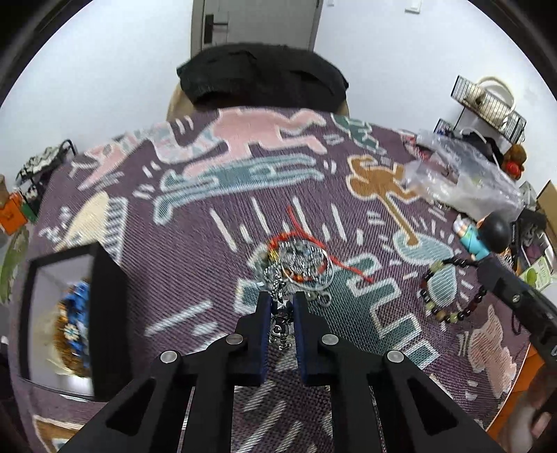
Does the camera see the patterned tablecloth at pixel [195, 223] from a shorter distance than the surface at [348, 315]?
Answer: no
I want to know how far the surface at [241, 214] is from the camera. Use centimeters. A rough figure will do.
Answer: approximately 23 cm
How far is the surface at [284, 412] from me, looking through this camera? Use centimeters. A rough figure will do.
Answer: approximately 12 cm
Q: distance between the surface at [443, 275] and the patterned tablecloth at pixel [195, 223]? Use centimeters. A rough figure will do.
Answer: approximately 30 cm
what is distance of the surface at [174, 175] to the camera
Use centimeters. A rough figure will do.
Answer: approximately 25 cm
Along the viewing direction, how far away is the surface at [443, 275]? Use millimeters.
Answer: approximately 210 mm
